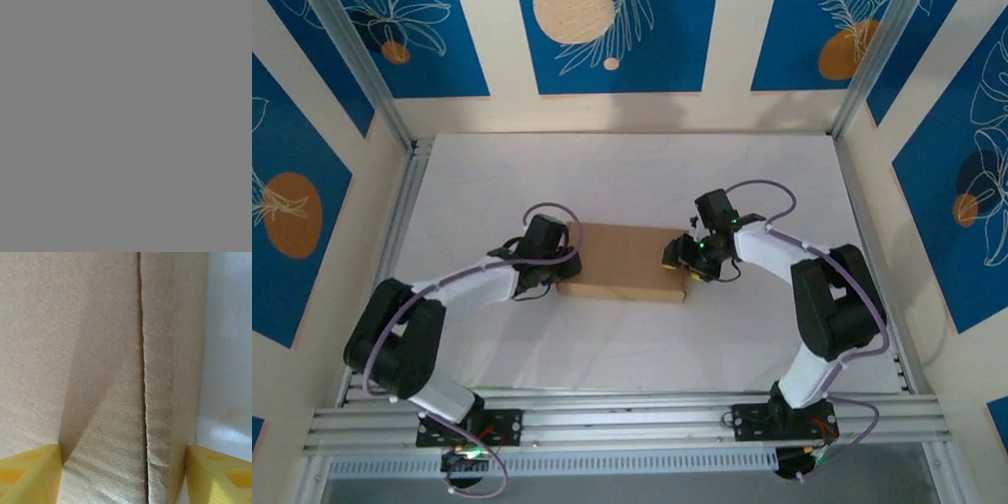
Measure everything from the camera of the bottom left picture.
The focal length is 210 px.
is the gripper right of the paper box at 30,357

yes

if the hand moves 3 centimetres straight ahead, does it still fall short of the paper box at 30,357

no

